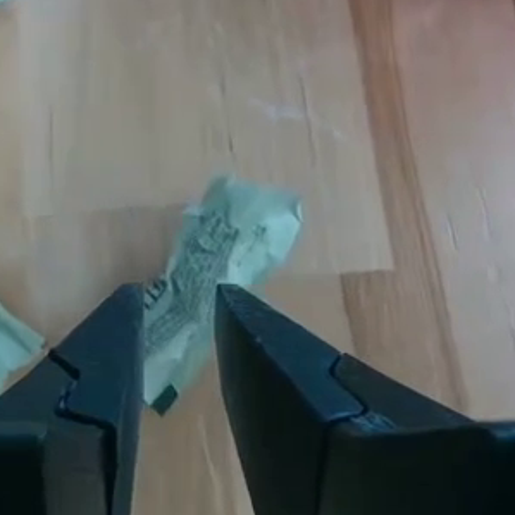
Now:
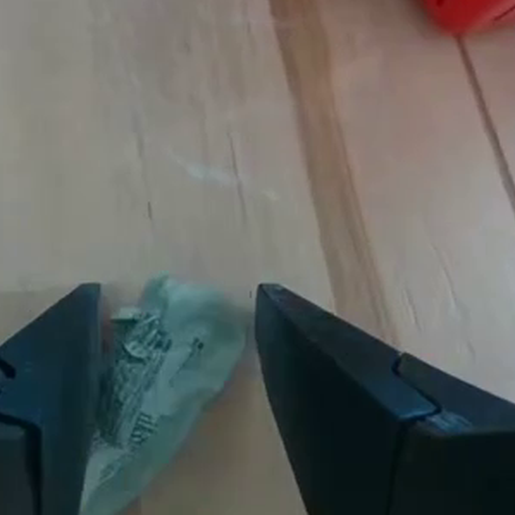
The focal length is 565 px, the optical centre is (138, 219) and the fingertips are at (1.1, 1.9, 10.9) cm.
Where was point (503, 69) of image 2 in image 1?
out of view
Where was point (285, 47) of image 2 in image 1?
out of view
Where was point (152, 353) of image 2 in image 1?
[222, 244]
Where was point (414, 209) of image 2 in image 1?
[459, 147]
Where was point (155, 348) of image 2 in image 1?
[224, 240]
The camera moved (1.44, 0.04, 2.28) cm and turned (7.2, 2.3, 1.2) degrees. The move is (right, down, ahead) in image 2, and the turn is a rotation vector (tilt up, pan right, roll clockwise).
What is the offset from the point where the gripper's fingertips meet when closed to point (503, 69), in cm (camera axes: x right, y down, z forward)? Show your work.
Same point in image 1: out of view, so can't triangulate
Estimated depth ≈ 13.2 cm
Right of the camera ≈ 8.7 cm
Down from the camera ≈ -3.5 cm
From the fingertips = (right, down, depth) − fingertips = (8.7, -3.5, 13.2) − (1.1, 1.9, 10.9) = (7.6, -5.4, 2.3) cm
Between the fingers? no
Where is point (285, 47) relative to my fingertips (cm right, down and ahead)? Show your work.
Same point in image 1: out of view, so can't triangulate
Estimated depth ≈ 13.1 cm
Right of the camera = (x − centre x) × depth / focal length = (285 − 138) × 13.1 / 565 = 3.4 cm
Down from the camera = (y − centre y) × depth / focal length = (47 − 219) × 13.1 / 565 = -4.0 cm
From the fingertips = (right, down, depth) − fingertips = (3.4, -4.0, 13.1) − (1.1, 1.9, 10.9) = (2.3, -5.9, 2.2) cm
Between the fingers? no
